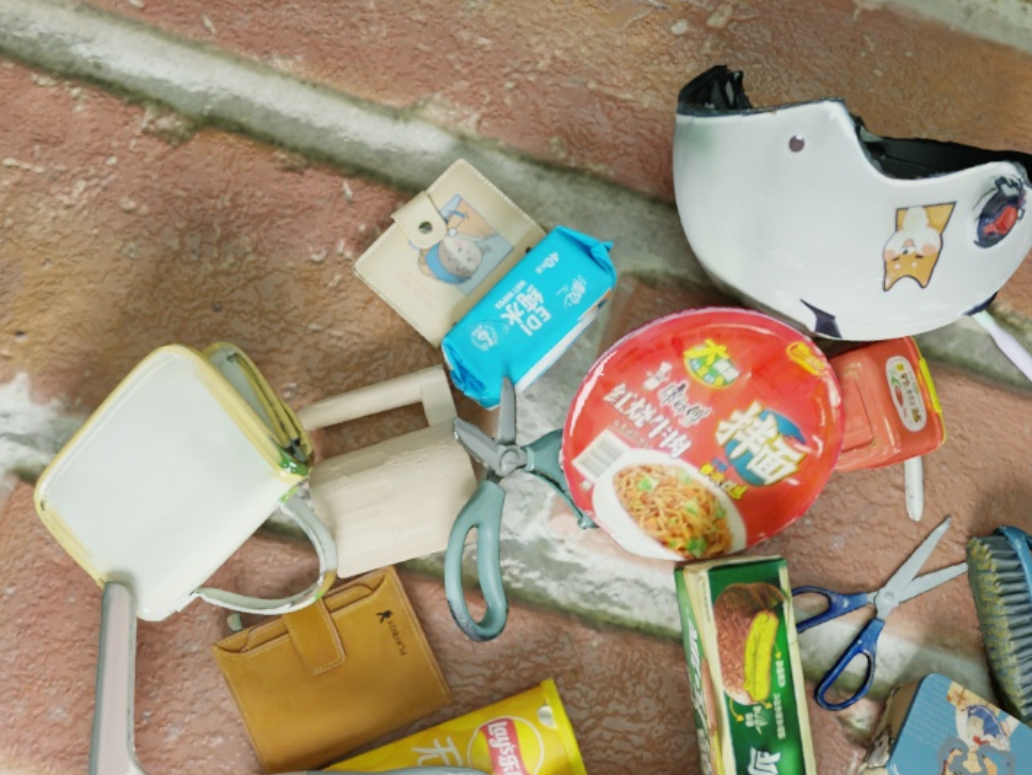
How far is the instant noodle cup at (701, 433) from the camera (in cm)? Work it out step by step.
Edge pixels: (562, 429), (844, 429)
Real span across the view ≈ 19.2 cm
Span in pixels = 844 − 562 = 282 px
Focal length ≈ 1330 px
Depth = focal length × real span / span in pixels = 1330 × 19.2 / 282 = 90.6 cm
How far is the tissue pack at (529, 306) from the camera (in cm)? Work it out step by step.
Edge pixels: (606, 242), (458, 389)
Real span across the view ≈ 14.2 cm
Span in pixels = √((606 − 458)² + (389 − 242)²) = 209 px
Depth = focal length × real span / span in pixels = 1330 × 14.2 / 209 = 90.4 cm
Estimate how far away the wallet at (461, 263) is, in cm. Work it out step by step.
Edge pixels: (501, 191), (389, 306)
Real span across the view ≈ 11.3 cm
Span in pixels = √((501 − 389)² + (306 − 191)²) = 161 px
Depth = focal length × real span / span in pixels = 1330 × 11.3 / 161 = 93.3 cm
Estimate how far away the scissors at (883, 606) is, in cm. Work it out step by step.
Edge pixels: (792, 594), (951, 519)
Real span across the view ≈ 12.8 cm
Span in pixels = √((951 − 792)² + (594 − 519)²) = 176 px
Depth = focal length × real span / span in pixels = 1330 × 12.8 / 176 = 96.7 cm
